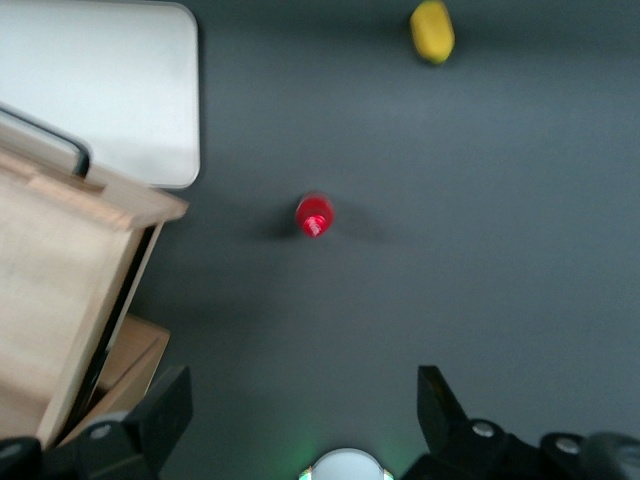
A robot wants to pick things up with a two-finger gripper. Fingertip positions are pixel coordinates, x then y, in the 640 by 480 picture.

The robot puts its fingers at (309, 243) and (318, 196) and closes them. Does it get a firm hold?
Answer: Yes

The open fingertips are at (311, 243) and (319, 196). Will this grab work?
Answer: Yes

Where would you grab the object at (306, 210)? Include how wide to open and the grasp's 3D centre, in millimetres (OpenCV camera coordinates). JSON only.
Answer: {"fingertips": [[290, 218], [337, 216]], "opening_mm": 67, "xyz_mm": [-14, -34, 553]}

